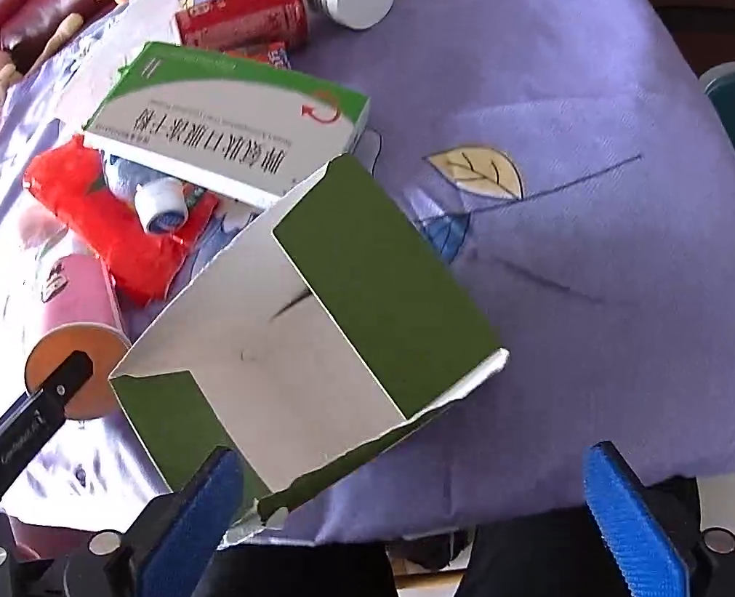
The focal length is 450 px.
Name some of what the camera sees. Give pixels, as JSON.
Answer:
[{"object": "green box", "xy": [318, 326]}]

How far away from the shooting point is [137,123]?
0.200m

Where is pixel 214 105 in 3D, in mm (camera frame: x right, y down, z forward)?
(-81, -100, 207)

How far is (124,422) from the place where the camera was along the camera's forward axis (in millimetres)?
229

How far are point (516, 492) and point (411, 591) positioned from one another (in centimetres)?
45.1

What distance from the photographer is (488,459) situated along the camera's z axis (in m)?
0.162

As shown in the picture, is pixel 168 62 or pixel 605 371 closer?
pixel 605 371

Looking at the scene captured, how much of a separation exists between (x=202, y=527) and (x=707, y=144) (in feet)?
0.857

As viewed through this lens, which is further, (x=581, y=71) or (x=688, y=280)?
(x=581, y=71)

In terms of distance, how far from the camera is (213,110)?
0.206 metres

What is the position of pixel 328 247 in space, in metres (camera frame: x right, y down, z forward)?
(-0.012, -0.016, 0.136)

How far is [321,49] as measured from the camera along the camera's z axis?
291 mm

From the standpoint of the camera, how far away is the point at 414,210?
0.701ft

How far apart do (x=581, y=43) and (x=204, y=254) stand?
0.260 m

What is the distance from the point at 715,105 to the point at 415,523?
0.382 m

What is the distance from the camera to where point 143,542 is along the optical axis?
0.069 m

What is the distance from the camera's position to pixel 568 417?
6.16 inches

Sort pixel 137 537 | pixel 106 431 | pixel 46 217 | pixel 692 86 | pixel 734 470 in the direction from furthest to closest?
pixel 46 217
pixel 106 431
pixel 692 86
pixel 734 470
pixel 137 537
